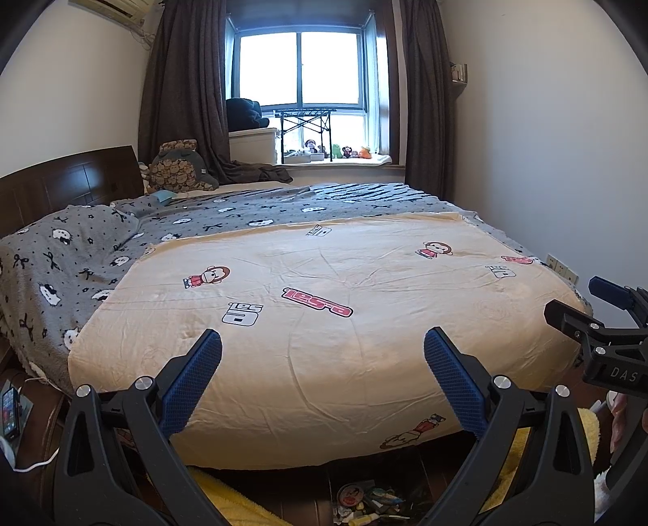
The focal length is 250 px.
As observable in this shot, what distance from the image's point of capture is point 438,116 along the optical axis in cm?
158.0

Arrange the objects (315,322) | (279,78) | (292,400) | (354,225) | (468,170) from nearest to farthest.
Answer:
(292,400)
(315,322)
(354,225)
(468,170)
(279,78)

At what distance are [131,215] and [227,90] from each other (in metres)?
1.75

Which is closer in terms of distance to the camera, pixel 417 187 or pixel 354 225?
pixel 354 225

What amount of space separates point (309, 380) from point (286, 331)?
0.317 feet

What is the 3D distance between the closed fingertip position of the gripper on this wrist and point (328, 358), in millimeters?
226

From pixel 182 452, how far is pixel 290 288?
38.6cm

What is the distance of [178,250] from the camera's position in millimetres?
691

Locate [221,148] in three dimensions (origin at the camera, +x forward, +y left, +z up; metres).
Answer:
(1.615, 0.769, 0.838)

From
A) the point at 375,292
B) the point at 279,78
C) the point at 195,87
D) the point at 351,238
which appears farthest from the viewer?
the point at 279,78

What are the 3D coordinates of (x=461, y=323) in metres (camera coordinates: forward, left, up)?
(0.369, -0.233, -0.107)

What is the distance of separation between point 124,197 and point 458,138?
260.6 centimetres

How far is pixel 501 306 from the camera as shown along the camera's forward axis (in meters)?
0.39

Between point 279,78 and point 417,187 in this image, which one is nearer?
point 417,187

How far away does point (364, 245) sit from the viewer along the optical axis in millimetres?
678

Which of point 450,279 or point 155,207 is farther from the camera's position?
point 155,207

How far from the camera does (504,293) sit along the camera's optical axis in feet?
1.41

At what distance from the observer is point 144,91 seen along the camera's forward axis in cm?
125.6

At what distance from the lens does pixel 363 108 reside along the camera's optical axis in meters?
2.30

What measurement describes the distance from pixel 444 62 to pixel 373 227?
72.06 inches

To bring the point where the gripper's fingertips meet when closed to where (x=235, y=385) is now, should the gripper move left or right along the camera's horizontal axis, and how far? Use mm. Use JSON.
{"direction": "left", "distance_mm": 121}

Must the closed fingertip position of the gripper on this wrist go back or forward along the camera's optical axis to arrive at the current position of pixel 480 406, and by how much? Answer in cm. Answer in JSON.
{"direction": "back", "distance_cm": 7.1}

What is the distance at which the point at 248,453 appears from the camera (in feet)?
0.96

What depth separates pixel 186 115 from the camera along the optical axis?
4.814 ft

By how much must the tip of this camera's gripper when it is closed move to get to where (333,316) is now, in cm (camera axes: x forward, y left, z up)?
(28.3, -1.4, -5.9)

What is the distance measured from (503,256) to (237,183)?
67.45 inches

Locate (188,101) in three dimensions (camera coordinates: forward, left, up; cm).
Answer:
(140.4, 104.3, 121.6)
